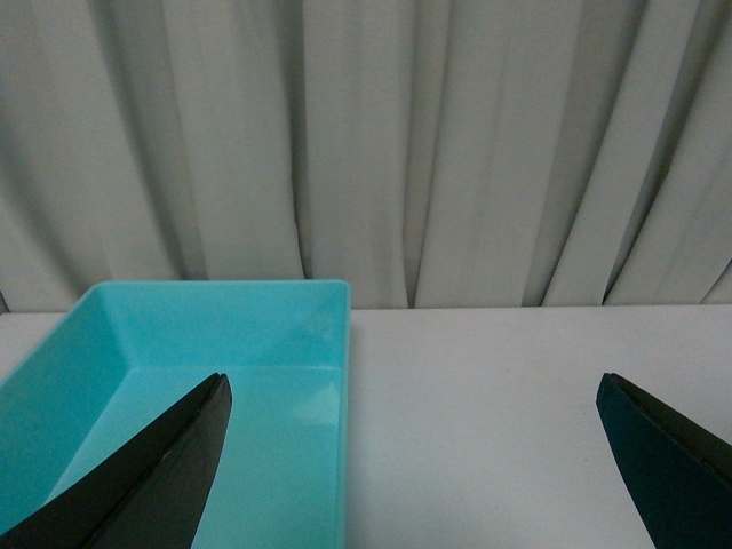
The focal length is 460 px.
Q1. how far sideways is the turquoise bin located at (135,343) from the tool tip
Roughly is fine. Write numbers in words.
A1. Twenty-four centimetres to the left

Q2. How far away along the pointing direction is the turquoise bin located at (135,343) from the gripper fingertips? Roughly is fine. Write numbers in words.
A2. Twenty-nine centimetres

